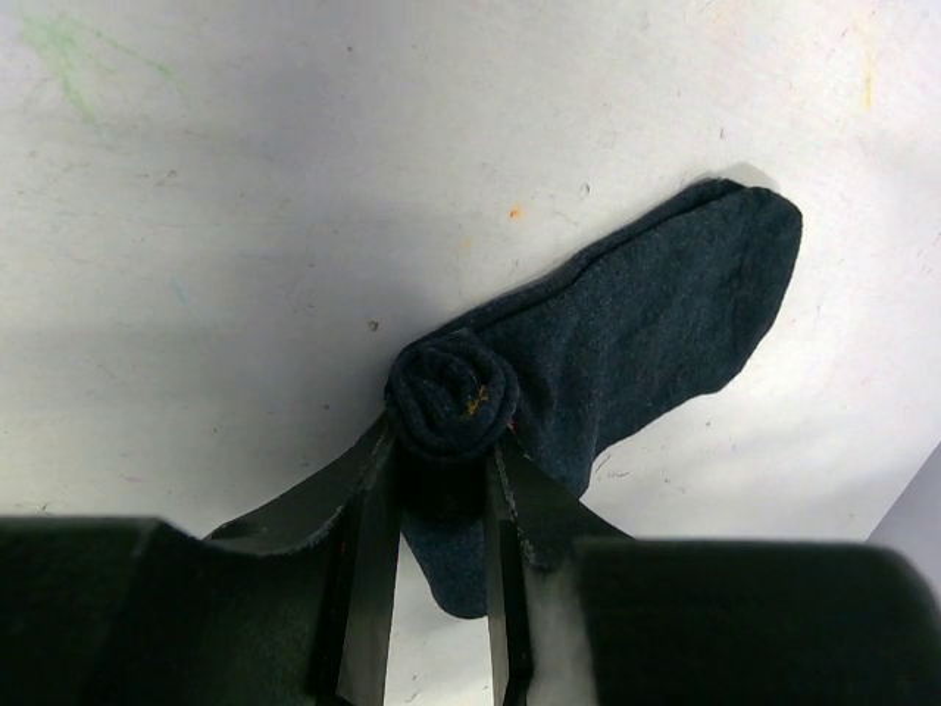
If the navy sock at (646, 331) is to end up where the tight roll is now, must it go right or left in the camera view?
left
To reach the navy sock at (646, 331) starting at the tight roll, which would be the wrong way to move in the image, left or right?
left
